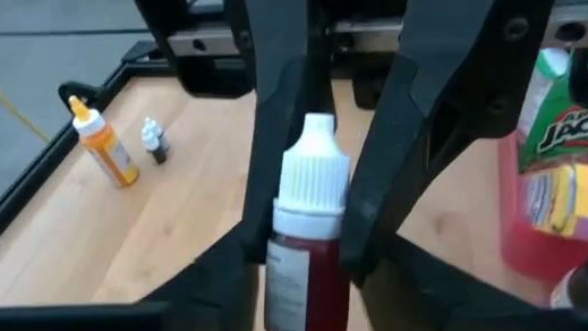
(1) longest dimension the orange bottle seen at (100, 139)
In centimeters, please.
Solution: I make the orange bottle seen at (100, 139) about 11.2 centimeters.
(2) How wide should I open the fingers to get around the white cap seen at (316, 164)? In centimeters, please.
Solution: Best guess: 1.3 centimeters.
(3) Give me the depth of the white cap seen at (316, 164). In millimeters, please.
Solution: 70 millimeters or so.
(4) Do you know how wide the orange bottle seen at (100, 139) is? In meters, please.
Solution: That'd be about 0.032 meters.
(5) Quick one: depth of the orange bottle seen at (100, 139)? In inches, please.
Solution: Looks like 14.9 inches.
